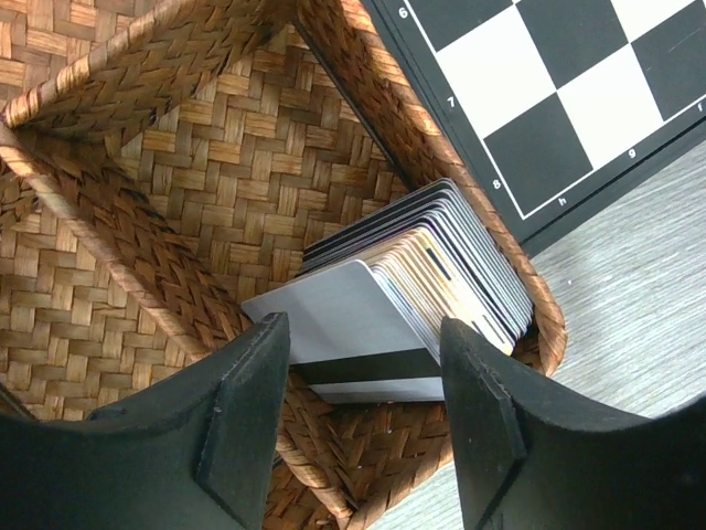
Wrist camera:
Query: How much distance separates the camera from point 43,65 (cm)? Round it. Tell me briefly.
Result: It's roughly 19 cm from the lens.
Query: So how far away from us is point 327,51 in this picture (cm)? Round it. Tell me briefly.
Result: 19 cm or so.
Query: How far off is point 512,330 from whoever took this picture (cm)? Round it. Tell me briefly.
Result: Close to 15 cm.
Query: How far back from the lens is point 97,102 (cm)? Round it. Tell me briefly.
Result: It's roughly 15 cm from the lens.
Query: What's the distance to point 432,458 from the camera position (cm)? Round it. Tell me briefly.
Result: I'd say 15 cm.
